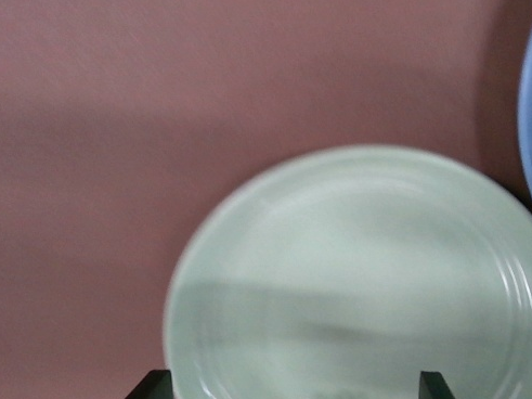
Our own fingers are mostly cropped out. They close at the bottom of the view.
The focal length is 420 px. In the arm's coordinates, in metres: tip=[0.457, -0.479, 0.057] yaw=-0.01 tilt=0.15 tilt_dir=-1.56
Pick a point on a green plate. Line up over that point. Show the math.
Green plate: at (368, 274)
Where the gripper would land: (302, 325)
Error right in the image ≈ 0.036 m
Error up in the image ≈ 0.028 m
Image right, in the arm's axes = (cos(yaw), sin(yaw)) = (cos(-0.01), sin(-0.01)) = (1.000, -0.010)
Image up, in the arm's axes = (-sin(yaw), cos(yaw)) = (0.010, 1.000)
Move = error right × image right + error up × image up = 0.036 × (1.000, -0.010) + 0.028 × (0.010, 1.000) = (0.036, 0.028) m
Target = tip + move = (0.457, -0.479) + (0.036, 0.028) = (0.493, -0.451) m
Distance to move = √(0.036² + 0.028²) = 0.046 m
Lined up to begin with (within 0.02 m)? 0.046 ≥ 0.02, so no
